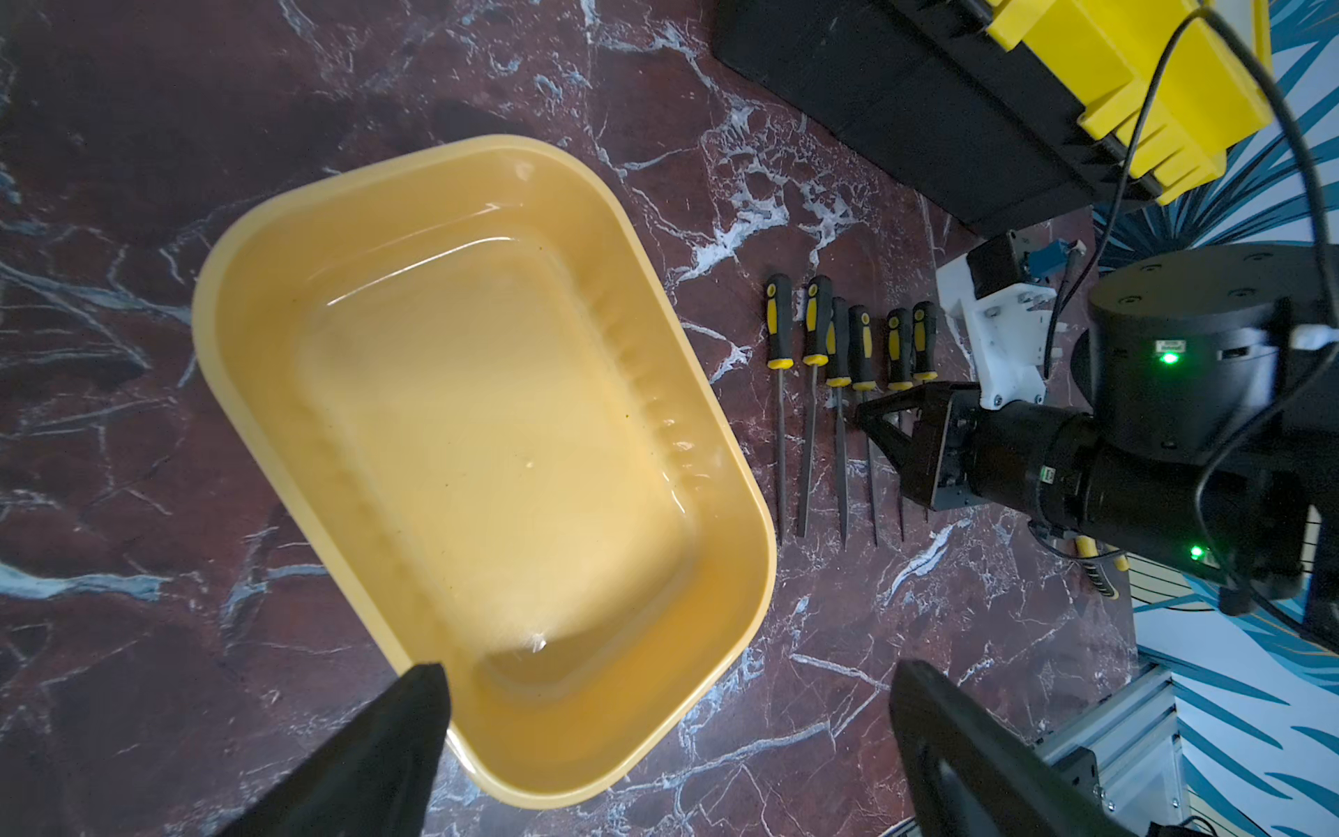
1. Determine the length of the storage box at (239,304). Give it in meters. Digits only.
0.245
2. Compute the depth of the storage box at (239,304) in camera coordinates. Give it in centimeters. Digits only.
16.5
